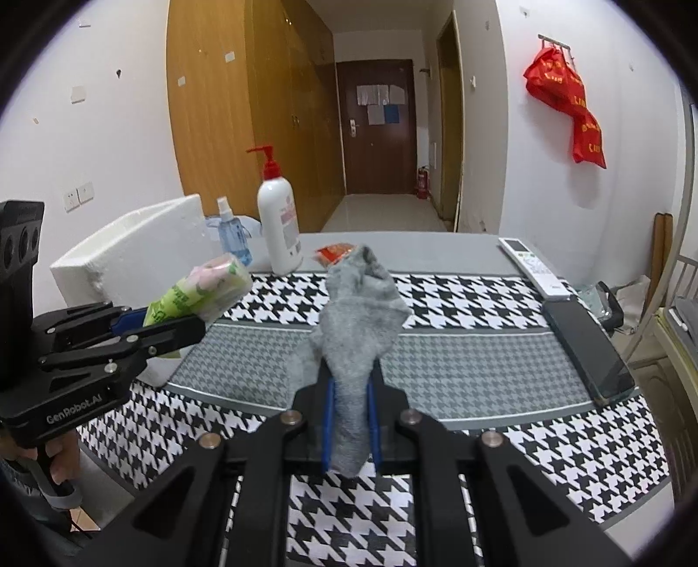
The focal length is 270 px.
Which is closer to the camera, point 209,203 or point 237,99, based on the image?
point 237,99

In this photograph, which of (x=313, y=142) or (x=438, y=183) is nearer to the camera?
(x=313, y=142)

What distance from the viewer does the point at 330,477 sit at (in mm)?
163

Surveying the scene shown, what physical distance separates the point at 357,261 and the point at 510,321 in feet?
0.797

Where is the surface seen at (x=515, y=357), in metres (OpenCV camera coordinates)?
(0.174, 0.064, 0.236)

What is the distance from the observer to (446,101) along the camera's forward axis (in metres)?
1.947

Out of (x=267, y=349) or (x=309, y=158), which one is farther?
(x=309, y=158)

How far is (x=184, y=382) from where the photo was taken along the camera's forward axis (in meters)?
0.241

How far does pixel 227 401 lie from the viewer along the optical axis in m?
0.223

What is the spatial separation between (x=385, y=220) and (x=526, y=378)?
2701 mm

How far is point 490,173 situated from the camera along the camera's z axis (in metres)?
1.194

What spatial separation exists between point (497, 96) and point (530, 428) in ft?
4.744

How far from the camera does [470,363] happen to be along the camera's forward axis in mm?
240

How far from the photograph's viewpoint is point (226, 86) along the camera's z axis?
39.12 inches

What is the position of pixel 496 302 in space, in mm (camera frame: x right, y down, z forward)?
(193, 8, 314)

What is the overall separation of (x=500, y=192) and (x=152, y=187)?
1.880 meters

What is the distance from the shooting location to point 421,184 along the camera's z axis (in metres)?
3.330

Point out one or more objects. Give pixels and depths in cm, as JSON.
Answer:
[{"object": "grey sock", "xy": [358, 332], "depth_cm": 11.1}]
